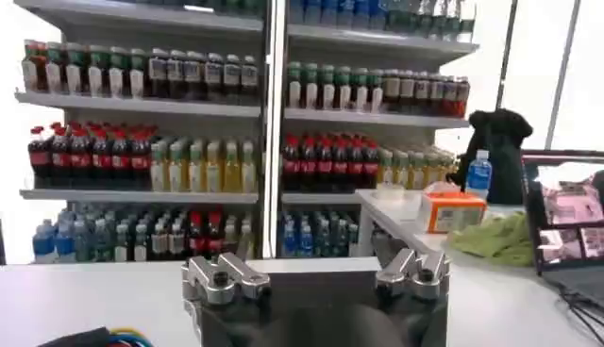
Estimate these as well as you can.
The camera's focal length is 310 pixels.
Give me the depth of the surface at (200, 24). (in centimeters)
Roughly 122.6 cm.
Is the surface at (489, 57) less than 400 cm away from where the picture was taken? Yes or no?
yes
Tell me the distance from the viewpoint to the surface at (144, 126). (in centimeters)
The surface at (144, 126) sits about 142.0 cm away.
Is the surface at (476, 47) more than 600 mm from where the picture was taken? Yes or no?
yes
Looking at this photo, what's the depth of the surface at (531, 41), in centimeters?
Approximately 206.3 cm.
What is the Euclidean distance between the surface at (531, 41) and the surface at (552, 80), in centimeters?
That's roughly 33.5 cm.
